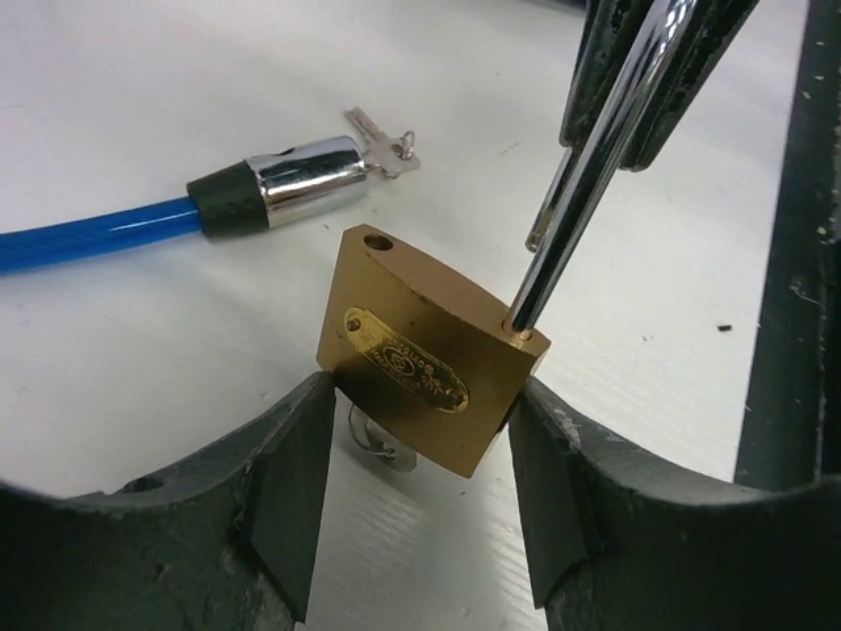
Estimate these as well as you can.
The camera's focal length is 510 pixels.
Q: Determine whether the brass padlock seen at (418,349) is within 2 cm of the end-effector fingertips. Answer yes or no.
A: no
